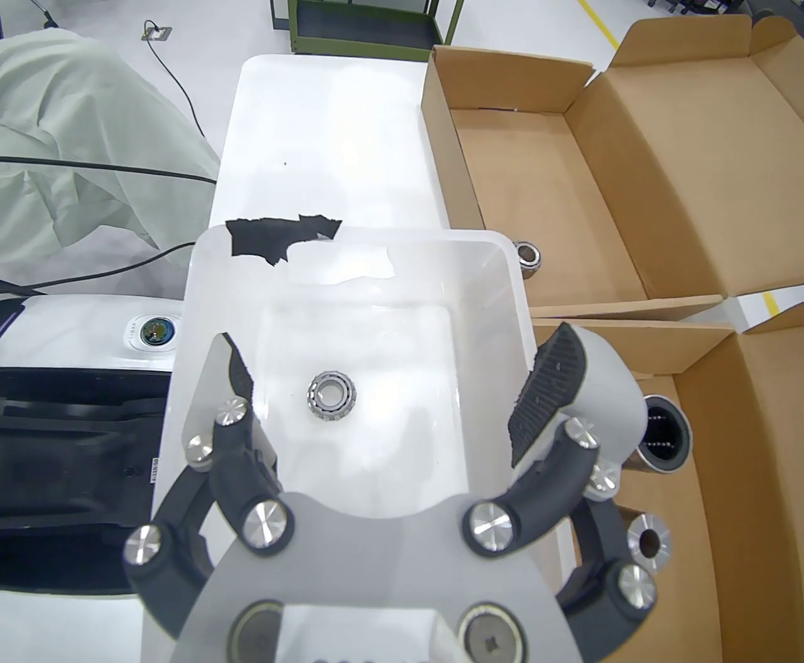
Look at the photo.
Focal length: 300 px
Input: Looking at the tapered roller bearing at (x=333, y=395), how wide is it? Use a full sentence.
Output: The tapered roller bearing at (x=333, y=395) is roughly 3.7 cm across.
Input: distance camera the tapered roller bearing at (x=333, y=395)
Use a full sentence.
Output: From where the picture was taken, the tapered roller bearing at (x=333, y=395) is about 23.3 cm away.
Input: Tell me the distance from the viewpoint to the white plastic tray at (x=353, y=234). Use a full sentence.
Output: Along the camera's viewing axis, the white plastic tray at (x=353, y=234) is 18.4 cm out.
